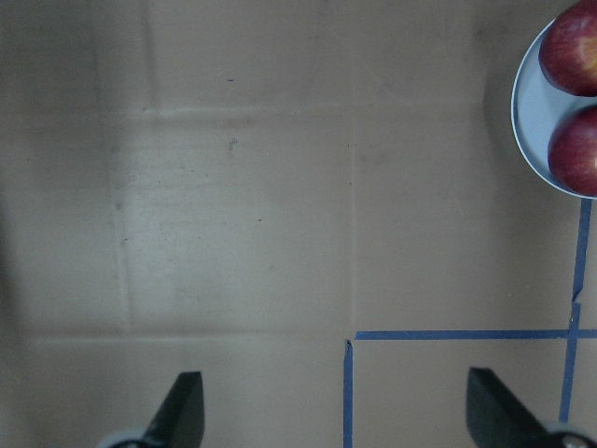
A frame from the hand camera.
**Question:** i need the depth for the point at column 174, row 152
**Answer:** 44.0 cm.

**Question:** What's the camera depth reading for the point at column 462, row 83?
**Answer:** 41.5 cm or so.

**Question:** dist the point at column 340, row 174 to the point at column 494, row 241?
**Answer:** Roughly 17.3 cm in a straight line.

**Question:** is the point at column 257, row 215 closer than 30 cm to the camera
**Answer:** no

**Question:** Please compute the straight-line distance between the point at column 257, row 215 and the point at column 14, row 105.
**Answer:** Close to 27.0 cm.

